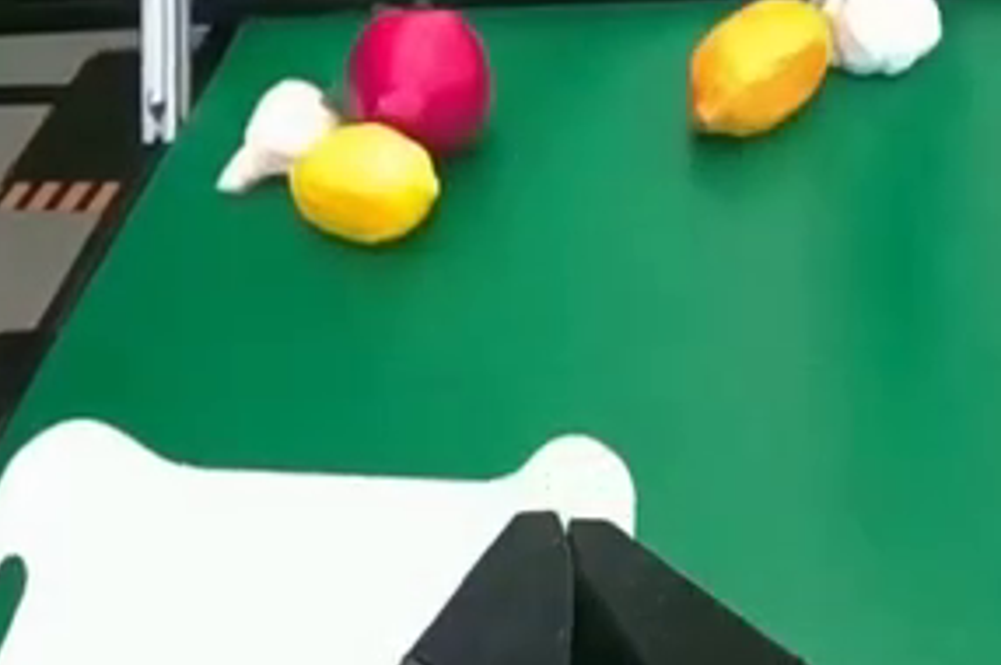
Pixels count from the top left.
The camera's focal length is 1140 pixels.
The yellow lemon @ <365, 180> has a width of 5.9 centimeters.
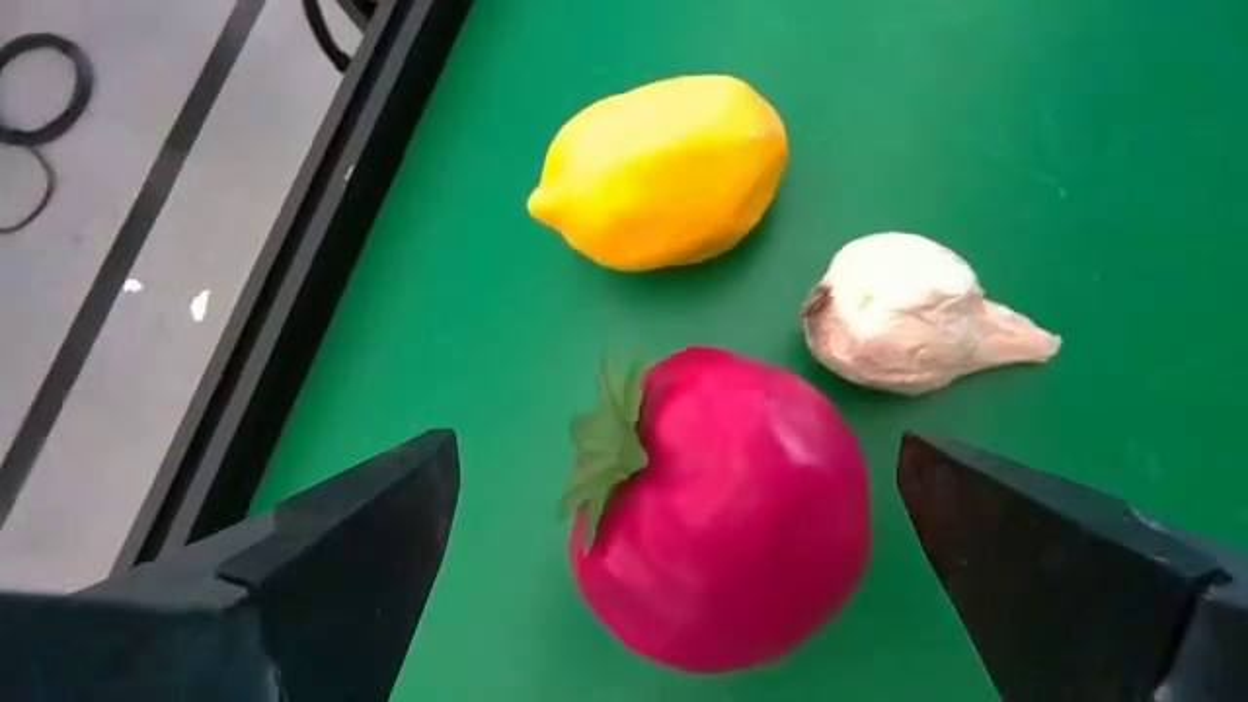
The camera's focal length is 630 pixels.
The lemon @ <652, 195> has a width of 4.4 centimeters.
